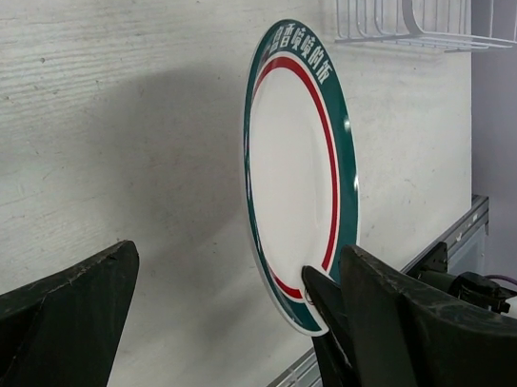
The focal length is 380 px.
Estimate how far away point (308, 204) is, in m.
0.29
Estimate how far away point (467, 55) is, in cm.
63.5
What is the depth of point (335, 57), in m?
0.43
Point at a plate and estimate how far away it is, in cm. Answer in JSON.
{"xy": [300, 184], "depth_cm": 27.7}
